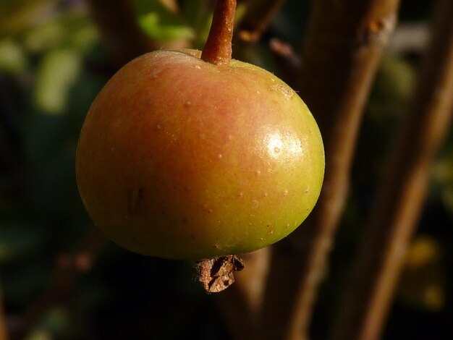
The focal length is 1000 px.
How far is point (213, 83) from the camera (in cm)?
11.4
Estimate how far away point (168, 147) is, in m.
0.112
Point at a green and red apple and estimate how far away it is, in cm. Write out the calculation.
Pixel: (197, 158)
Opposite edges: (78, 152), (323, 163)
Size in pixels = √((323 − 78)² + (163 − 152)²) = 245 px
Real size ≈ 2.8 cm
Distance = focal length × real size ÷ size in pixels = 1000 × 2.8 ÷ 245 = 11.4 cm
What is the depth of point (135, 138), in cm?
11.2
